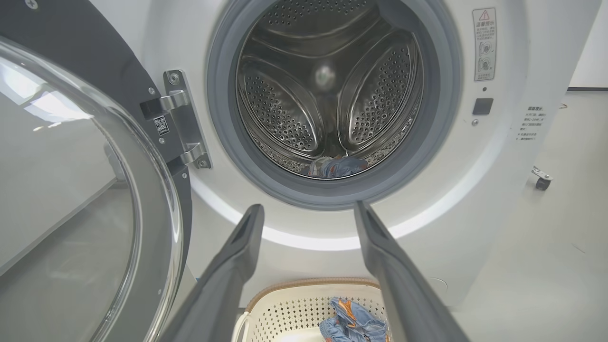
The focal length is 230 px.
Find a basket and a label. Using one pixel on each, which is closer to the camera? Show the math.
Basket: pixel (281, 317), depth ≈ 48.8 cm
Label: pixel (530, 125), depth ≈ 30.9 cm
Comparison: 30.9 < 48.8
Answer: label
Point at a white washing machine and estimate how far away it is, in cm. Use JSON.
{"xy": [400, 91], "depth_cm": 64.6}
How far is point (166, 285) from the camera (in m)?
0.272
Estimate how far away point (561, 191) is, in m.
1.099
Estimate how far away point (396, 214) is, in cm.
40.7
